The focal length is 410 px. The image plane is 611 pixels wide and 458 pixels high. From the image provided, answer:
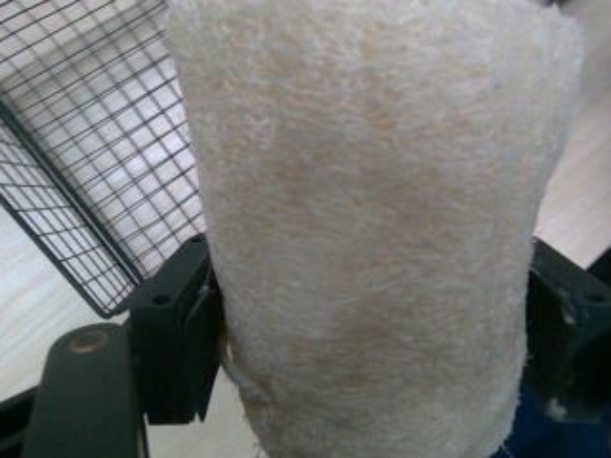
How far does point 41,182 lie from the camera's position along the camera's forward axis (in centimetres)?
24.1

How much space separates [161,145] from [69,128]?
5.1 centimetres

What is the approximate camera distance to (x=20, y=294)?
0.792 ft

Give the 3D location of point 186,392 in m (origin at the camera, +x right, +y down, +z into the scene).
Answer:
(-0.019, 0.027, 0.068)

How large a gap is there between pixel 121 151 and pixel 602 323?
250 millimetres

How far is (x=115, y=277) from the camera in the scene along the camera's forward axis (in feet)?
0.826

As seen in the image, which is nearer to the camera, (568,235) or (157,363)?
(157,363)

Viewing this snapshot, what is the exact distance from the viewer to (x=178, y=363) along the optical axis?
0.218ft

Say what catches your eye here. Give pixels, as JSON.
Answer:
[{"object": "cream loofah roll", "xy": [373, 220]}]

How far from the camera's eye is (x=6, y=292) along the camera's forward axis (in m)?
0.240

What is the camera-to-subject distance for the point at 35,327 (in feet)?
0.800

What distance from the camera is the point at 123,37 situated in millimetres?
246

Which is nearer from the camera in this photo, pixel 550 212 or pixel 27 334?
pixel 27 334

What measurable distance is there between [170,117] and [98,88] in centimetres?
4.3

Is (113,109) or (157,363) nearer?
(157,363)

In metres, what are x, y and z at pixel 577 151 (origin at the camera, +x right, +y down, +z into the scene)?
(0.218, -0.062, 0.323)

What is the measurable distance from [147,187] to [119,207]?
0.020m

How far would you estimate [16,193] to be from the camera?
239 millimetres
